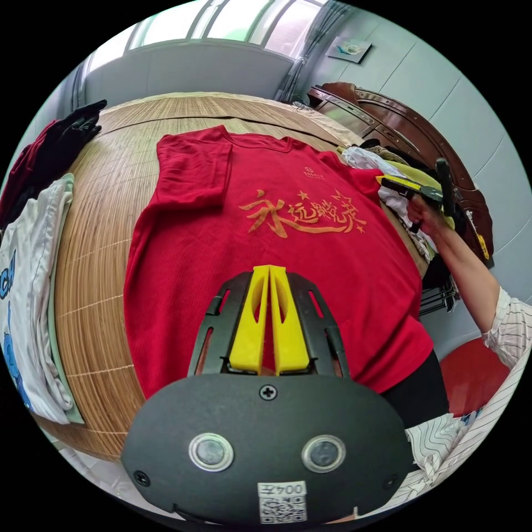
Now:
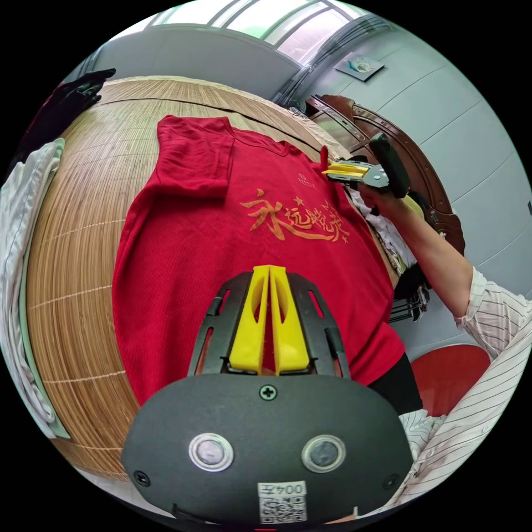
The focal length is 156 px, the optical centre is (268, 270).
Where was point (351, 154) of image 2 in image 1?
[362, 139]
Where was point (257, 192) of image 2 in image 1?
[257, 192]
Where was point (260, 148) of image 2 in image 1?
[260, 149]
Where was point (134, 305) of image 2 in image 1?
[142, 309]
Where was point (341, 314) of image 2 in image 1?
[354, 310]
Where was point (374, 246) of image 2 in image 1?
[396, 233]
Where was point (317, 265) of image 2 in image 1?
[325, 259]
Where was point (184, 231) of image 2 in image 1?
[184, 242]
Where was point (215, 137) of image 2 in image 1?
[212, 147]
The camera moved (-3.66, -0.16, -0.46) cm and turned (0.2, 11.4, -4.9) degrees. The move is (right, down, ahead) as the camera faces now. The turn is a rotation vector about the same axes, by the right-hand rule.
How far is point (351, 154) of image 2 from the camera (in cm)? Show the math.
Same point in image 1: (362, 139)
Lens distortion: too large to triangulate
Estimated depth ≈ 101.4 cm
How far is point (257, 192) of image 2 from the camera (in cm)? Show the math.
Same point in image 1: (257, 192)
Lens distortion: too large to triangulate
Estimated depth ≈ 24.0 cm
